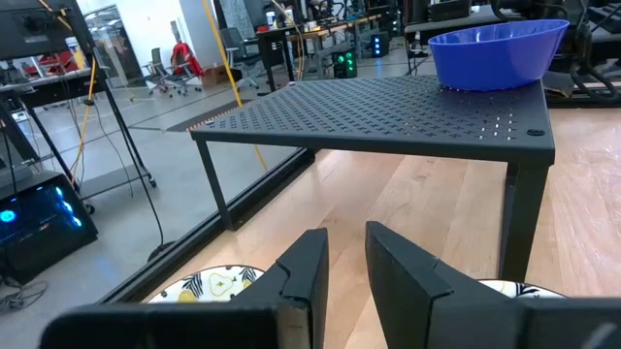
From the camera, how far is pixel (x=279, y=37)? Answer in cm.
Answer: 312.3 centimetres, roughly.
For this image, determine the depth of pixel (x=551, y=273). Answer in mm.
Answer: The depth is 262 millimetres.
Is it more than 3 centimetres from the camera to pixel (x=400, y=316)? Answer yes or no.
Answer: Yes
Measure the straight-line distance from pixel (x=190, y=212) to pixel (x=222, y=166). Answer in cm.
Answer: Roughly 42.1 centimetres in a straight line.
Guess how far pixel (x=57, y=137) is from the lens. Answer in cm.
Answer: It's roughly 288.3 centimetres from the lens.
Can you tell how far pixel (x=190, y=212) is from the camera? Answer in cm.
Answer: It's 197.3 centimetres away.
